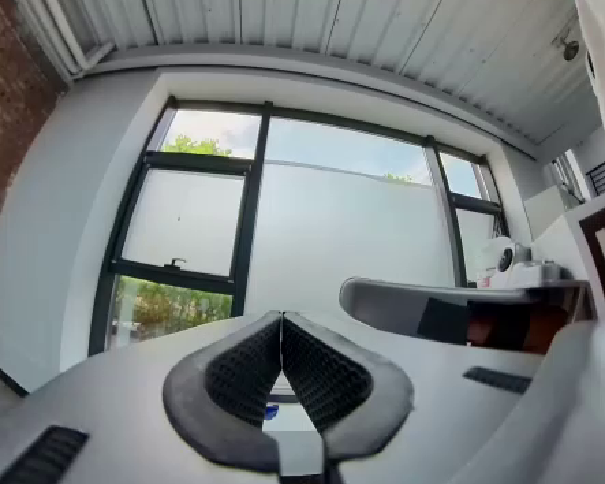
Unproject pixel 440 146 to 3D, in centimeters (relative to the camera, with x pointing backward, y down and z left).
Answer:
(-190.7, -97.9, -153.5)

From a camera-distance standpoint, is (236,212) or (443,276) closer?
(236,212)

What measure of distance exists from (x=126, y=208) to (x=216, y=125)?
1016 mm

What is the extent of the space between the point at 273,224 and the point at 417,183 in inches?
53.51

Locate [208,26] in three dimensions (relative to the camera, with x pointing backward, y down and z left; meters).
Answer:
(-1.001, -1.700, 0.718)

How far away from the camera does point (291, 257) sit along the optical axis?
4.423ft

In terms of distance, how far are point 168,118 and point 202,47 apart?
0.698 m

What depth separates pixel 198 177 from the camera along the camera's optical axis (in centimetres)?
134.0

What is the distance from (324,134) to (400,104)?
748 mm

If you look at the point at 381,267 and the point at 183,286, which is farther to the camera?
the point at 381,267

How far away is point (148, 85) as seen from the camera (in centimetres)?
108.1

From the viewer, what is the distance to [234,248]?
126.4cm

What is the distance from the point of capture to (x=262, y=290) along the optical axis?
4.141ft

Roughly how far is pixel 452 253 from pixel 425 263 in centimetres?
31.6

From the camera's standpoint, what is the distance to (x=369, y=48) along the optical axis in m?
1.252

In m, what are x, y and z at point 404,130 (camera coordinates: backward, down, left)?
(-1.817, -1.094, -1.071)

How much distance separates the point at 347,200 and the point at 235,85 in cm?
132.9

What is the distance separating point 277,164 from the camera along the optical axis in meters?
1.492

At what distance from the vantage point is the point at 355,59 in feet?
4.484

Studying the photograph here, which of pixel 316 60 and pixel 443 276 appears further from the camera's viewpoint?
pixel 443 276

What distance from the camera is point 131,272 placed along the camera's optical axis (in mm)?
1078
